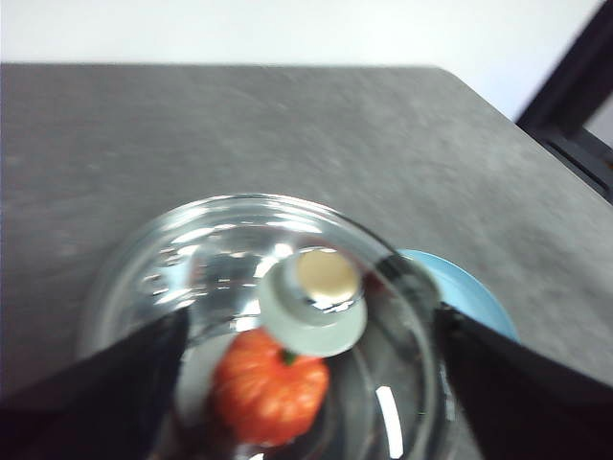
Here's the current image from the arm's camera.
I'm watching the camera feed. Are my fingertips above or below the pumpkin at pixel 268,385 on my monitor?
Above.
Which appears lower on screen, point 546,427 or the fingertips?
Point 546,427.
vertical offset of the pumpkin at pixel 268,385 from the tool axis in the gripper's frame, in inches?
4.5 inches down.
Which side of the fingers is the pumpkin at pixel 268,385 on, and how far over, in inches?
1.1 inches left.
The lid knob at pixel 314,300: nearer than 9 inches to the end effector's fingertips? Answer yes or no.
Yes.
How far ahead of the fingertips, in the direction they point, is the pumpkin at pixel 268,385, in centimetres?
10.6 centimetres.
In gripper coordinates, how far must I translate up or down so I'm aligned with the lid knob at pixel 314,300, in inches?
1.7 inches down.
